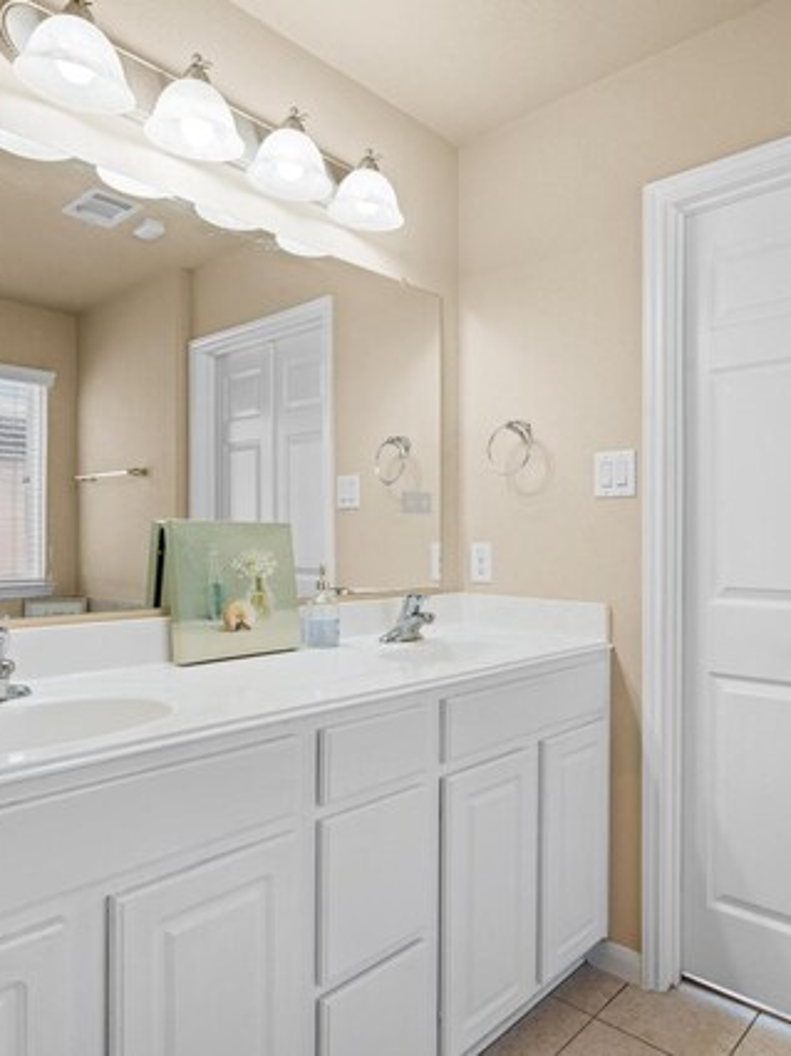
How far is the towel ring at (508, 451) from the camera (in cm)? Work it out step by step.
Endpoints: (512, 419), (512, 476)
Real size ≈ 16.3 cm
Size in pixels = 476 - 419 = 57 px
Focal length ≈ 760 px
Depth = focal length * real size / size in pixels = 760 * 16.3 / 57 = 217.3 cm
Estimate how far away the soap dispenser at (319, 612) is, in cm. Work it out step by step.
Endpoints: (321, 565), (321, 648)
Real size ≈ 20.5 cm
Size in pixels = 648 - 565 = 83 px
Depth = focal length * real size / size in pixels = 760 * 20.5 / 83 = 187.7 cm
